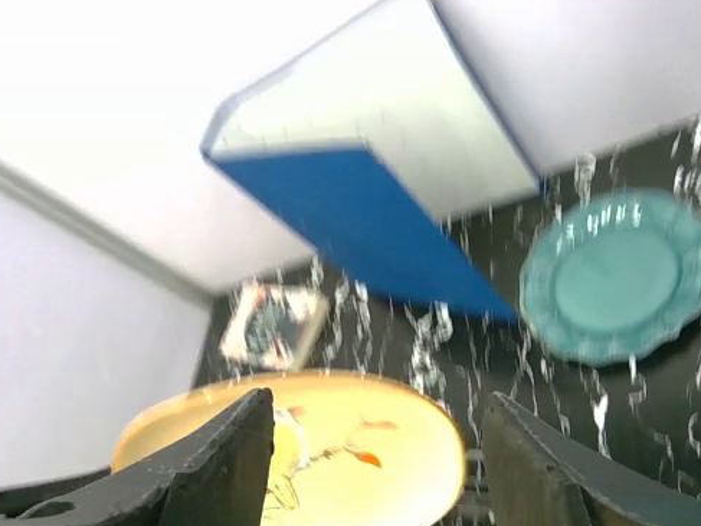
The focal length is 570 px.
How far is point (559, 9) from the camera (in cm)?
56.0
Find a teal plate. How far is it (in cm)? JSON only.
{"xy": [621, 274], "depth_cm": 61.3}
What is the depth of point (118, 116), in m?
0.730
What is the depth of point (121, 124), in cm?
74.5
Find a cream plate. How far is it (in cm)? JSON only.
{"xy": [367, 463], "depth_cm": 33.3}
